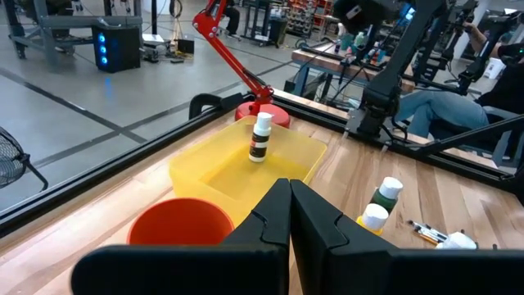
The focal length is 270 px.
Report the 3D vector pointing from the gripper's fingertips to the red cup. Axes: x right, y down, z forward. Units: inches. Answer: (-3.5, 2.1, 6.1)
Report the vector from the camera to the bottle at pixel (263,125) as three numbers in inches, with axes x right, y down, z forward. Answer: (0.0, -1.8, 19.8)
